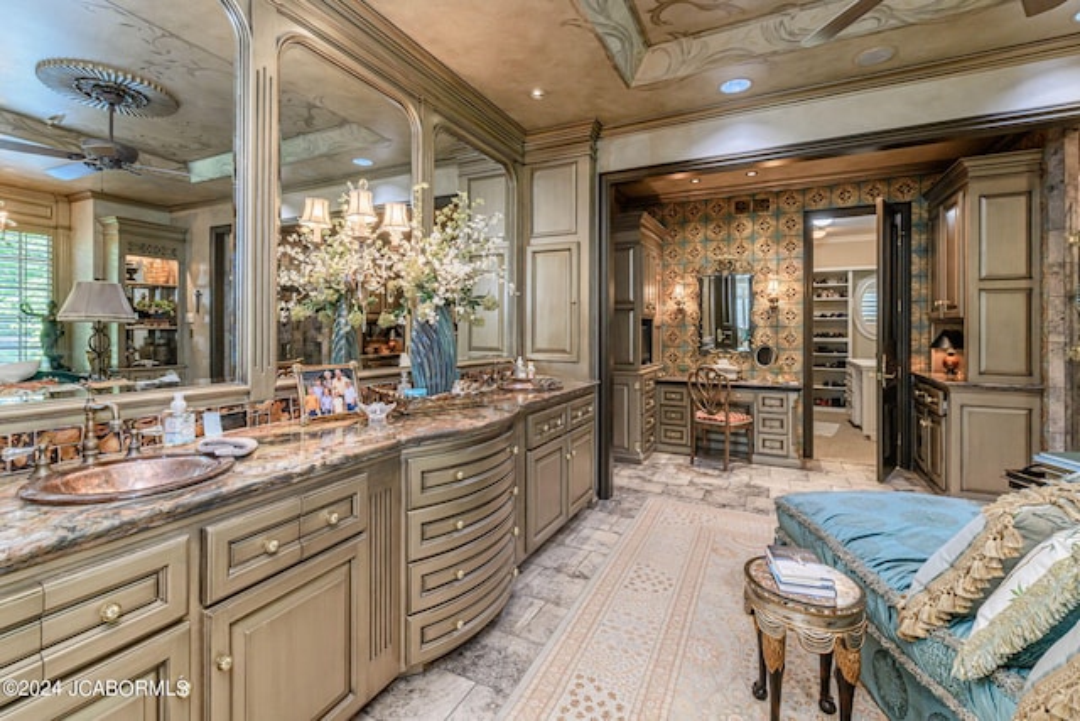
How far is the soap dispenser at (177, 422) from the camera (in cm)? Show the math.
Edge pixels: (179, 392), (179, 446)
Actual size ~ 18.5 cm
Size in the image = 446 - 392 = 54 px
Focal length ~ 480 px
Distance = focal length * actual size / size in the image = 480 * 18.5 / 54 = 164.4 cm
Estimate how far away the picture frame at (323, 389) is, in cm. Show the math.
Edge pixels: (297, 392), (360, 392)
Actual size ~ 28.8 cm
Size in the image = 360 - 297 = 63 px
Distance = focal length * actual size / size in the image = 480 * 28.8 / 63 = 219.4 cm
